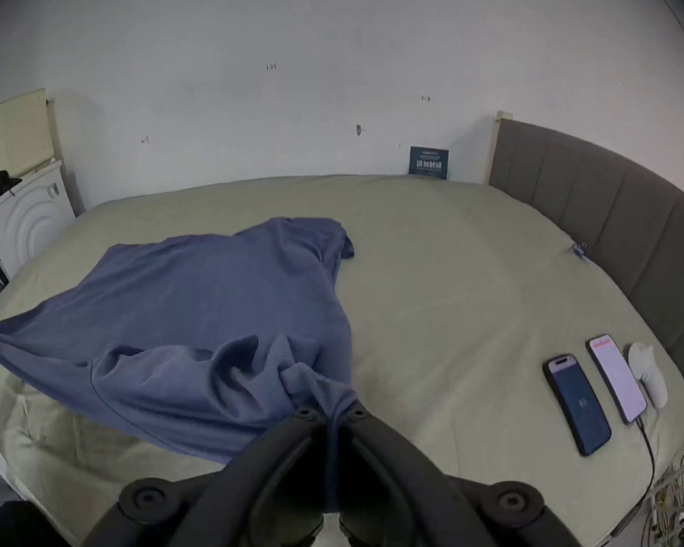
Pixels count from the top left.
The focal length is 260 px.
Could you estimate how far point [294, 262] is from the camera? Tell me briefly. Answer: Approximately 386 millimeters.
Estimate depth: point [380, 469]. Tell me briefly. Answer: That's 59 millimeters.
Work out which of point [368, 360] and point [290, 73] is closer to the camera. Tell me briefly. Answer: Looks like point [368, 360].
I'd like to know which is nearer the camera: point [473, 369] or point [325, 201]. Tell me briefly. Answer: Going with point [473, 369].
